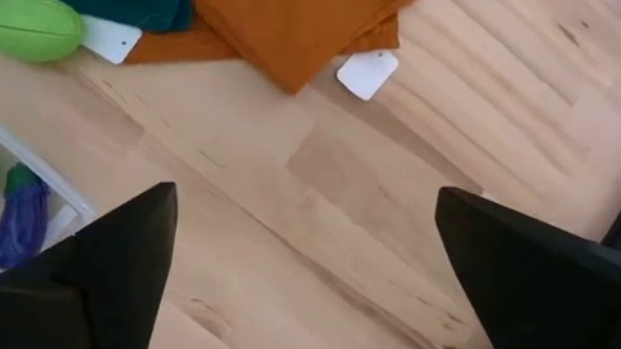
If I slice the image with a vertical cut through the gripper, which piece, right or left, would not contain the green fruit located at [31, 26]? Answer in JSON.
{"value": "right"}
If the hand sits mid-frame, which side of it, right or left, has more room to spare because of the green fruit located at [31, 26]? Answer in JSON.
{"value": "right"}
